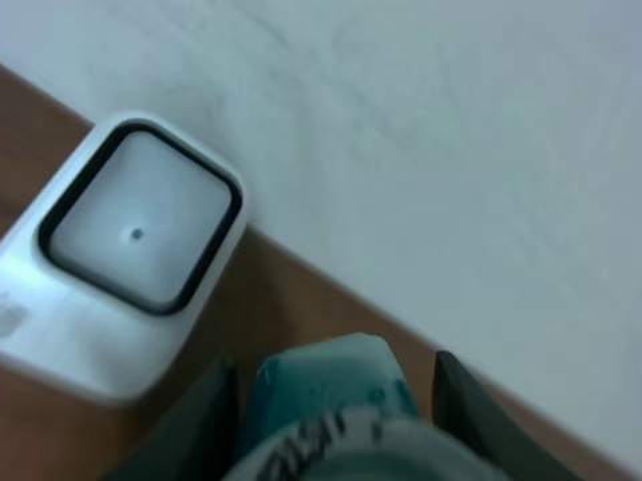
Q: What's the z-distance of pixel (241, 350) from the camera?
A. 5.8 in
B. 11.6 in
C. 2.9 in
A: B
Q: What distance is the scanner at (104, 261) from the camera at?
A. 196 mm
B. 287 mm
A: A
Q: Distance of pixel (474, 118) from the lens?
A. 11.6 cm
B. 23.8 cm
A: B
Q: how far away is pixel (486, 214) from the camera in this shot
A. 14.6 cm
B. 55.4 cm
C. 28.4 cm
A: C
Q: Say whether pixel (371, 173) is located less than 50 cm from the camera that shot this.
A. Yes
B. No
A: A
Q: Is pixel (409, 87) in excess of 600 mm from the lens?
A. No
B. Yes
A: A
